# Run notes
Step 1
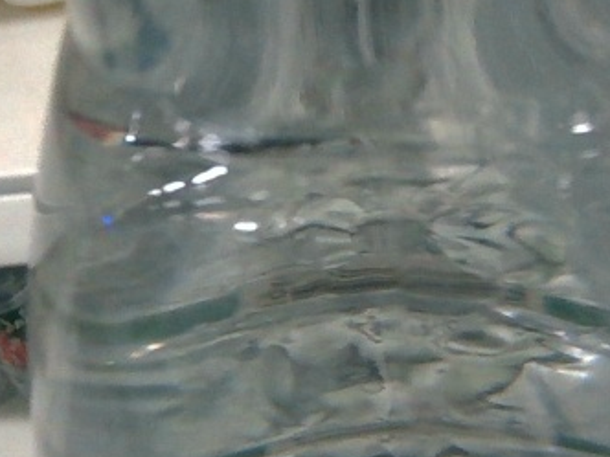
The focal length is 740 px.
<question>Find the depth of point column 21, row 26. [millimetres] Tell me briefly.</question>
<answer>Roughly 360 mm.</answer>
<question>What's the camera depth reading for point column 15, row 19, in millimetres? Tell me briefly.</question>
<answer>371 mm or so.</answer>
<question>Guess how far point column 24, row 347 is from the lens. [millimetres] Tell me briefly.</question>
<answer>About 507 mm.</answer>
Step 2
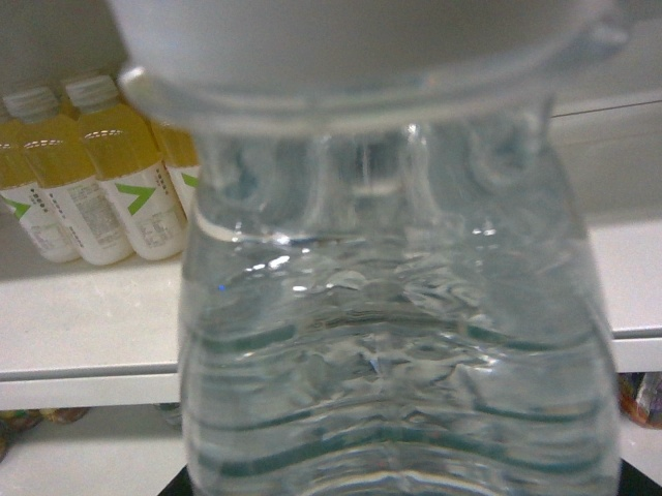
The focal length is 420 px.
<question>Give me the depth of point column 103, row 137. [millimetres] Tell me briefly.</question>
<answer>Around 370 mm.</answer>
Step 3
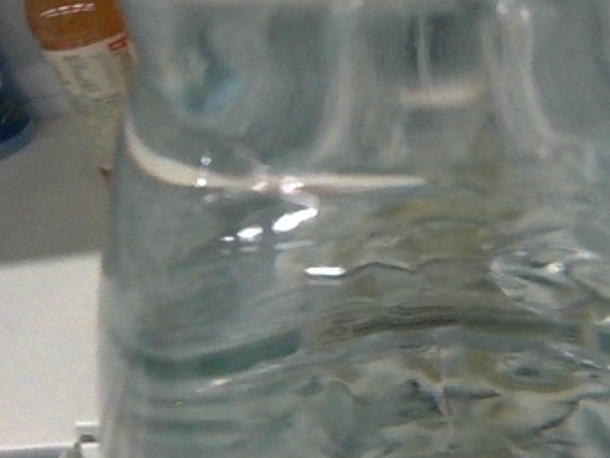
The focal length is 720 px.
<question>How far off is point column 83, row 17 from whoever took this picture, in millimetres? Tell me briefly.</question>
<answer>It's 408 mm away.</answer>
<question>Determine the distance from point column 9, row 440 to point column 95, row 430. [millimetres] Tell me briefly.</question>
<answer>The distance is about 45 mm.</answer>
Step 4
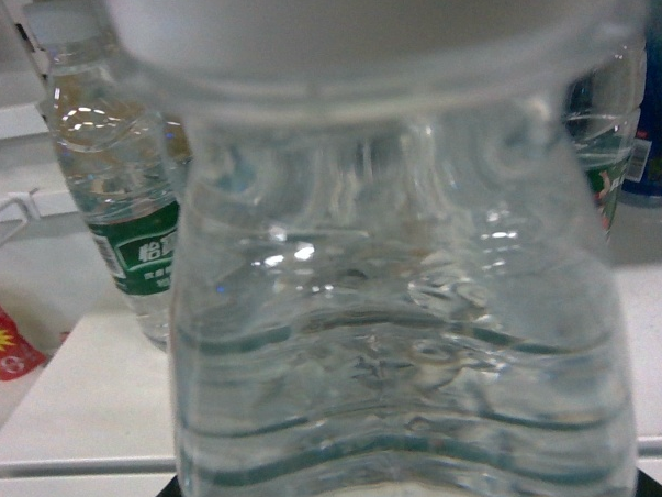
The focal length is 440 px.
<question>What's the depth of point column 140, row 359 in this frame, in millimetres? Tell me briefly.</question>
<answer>I'd say 335 mm.</answer>
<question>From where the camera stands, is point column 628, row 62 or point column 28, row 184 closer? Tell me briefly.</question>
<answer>point column 628, row 62</answer>
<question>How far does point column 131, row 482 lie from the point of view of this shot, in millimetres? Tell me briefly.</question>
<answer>Point column 131, row 482 sits about 257 mm away.</answer>
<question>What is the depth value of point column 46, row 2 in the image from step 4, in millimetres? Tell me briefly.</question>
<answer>That's 185 mm.</answer>
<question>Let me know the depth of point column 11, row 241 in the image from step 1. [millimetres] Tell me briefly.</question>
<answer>That's 262 mm.</answer>
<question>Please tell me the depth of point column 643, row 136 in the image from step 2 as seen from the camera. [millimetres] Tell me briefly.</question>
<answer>Point column 643, row 136 in the image from step 2 sits about 487 mm away.</answer>
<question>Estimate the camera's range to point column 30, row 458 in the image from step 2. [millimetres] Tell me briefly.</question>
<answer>630 mm or so.</answer>
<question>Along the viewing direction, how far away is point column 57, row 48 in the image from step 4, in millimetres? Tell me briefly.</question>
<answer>I'd estimate 217 mm.</answer>
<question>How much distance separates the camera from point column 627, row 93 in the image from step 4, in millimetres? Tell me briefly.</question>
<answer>I'd estimate 214 mm.</answer>
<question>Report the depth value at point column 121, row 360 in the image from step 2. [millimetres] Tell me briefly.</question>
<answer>Roughly 332 mm.</answer>
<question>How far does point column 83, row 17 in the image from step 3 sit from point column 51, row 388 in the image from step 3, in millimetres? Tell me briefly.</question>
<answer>Just about 202 mm.</answer>
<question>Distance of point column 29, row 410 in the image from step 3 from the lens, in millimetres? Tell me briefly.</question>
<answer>338 mm, roughly.</answer>
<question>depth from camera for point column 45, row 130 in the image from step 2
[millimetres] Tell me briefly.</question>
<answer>Looks like 380 mm.</answer>
